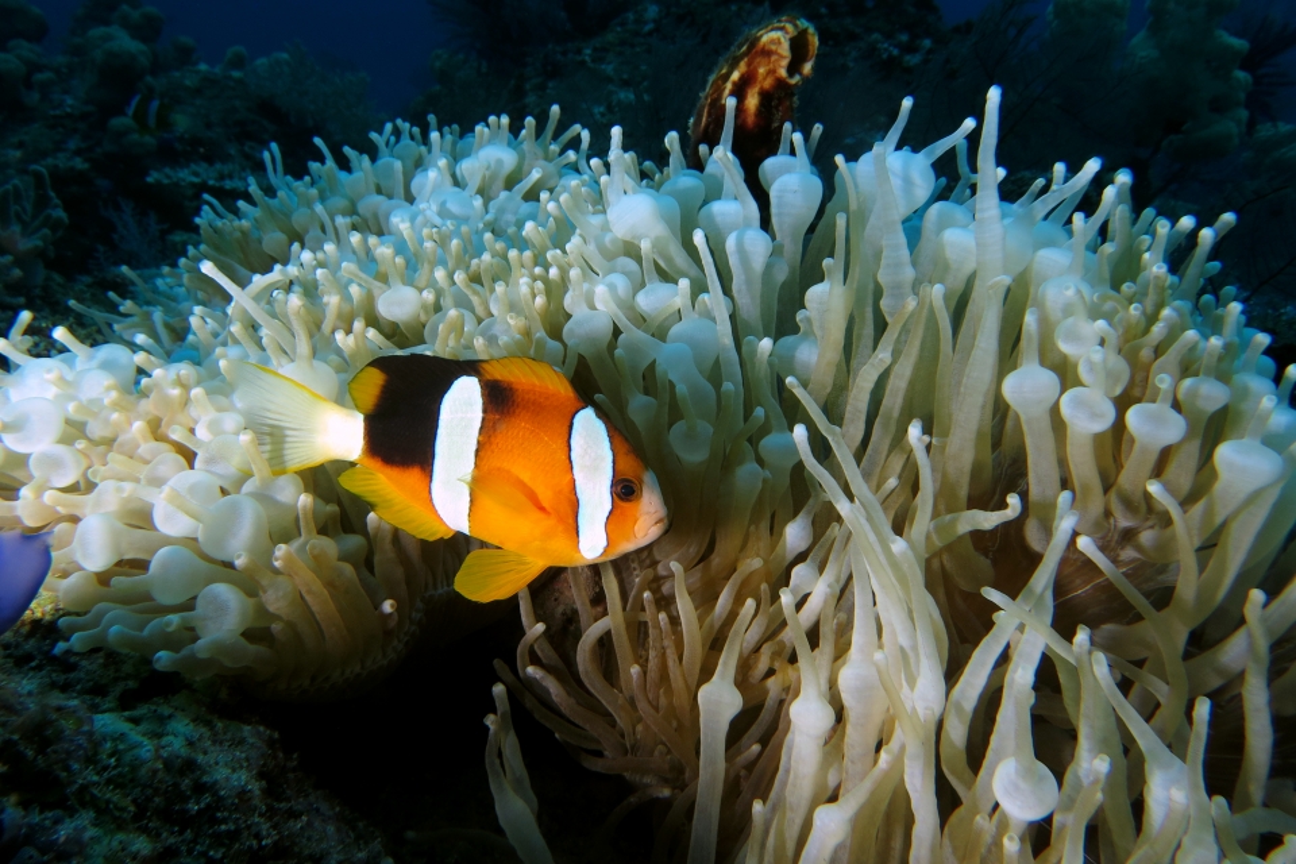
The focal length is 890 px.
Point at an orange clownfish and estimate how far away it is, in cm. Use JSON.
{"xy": [469, 459], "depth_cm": 18.4}
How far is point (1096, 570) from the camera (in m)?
0.193
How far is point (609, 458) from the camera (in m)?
0.180
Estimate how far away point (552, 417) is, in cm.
18.3
